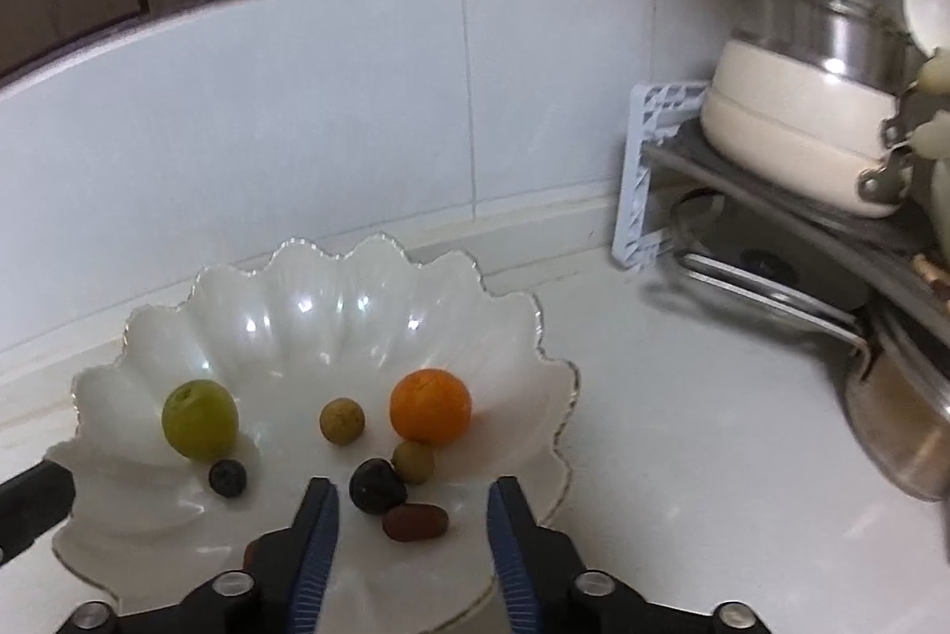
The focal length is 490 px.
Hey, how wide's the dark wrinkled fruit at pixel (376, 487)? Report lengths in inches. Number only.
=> 1.1
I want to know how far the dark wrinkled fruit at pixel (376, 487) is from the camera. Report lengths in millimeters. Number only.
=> 237
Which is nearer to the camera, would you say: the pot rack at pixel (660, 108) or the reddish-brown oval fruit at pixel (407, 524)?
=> reddish-brown oval fruit
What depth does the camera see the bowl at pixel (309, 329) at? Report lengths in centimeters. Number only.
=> 34.2
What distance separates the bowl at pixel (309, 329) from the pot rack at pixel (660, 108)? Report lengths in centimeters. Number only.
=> 31.0
